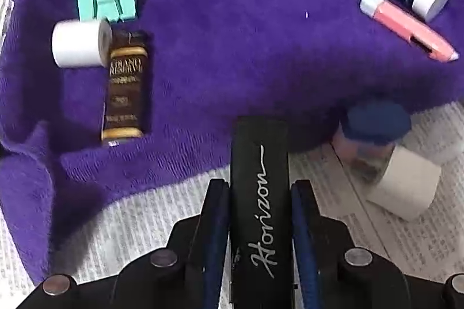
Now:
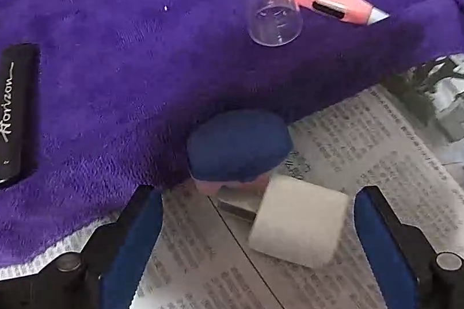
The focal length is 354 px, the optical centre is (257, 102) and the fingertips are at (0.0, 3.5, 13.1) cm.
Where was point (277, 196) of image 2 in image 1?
[399, 160]
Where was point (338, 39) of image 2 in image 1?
[426, 68]
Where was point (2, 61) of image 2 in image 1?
[159, 26]
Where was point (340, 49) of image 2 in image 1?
[427, 75]
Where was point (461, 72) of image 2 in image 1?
out of view
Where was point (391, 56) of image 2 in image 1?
out of view
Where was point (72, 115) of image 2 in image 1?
[232, 82]
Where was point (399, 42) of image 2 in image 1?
out of view
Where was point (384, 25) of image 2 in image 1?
[461, 62]
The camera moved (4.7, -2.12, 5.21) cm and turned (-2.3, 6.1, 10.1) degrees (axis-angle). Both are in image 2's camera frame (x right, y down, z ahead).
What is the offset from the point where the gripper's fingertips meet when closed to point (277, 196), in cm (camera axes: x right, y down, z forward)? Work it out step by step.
Same point in image 1: (399, 160)
Lens distortion: too large to triangulate
Estimated depth ~ 11.2 cm
Right of the camera = (x - centre x) * depth / focal length = (277 - 257) * 11.2 / 354 = 0.6 cm
Down from the camera = (y - centre y) * depth / focal length = (196 - 102) * 11.2 / 354 = 3.0 cm
From the fingertips = (right, down, depth) - fingertips = (0.6, 3.0, 11.2) - (0.0, 3.5, 13.1) = (0.6, -0.5, -1.9) cm
Is that point where the fingertips would close? yes
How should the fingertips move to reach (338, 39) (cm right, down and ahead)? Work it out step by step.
Same point in image 1: (426, 68)
Lens distortion: too large to triangulate
Estimated depth ~ 13.8 cm
Right of the camera = (x - centre x) * depth / focal length = (338 - 257) * 13.8 / 354 = 3.2 cm
Down from the camera = (y - centre y) * depth / focal length = (39 - 102) * 13.8 / 354 = -2.5 cm
From the fingertips = (right, down, depth) - fingertips = (3.2, -2.5, 13.8) - (0.0, 3.5, 13.1) = (3.2, -6.0, 0.7) cm
Is that point where the fingertips would close? no
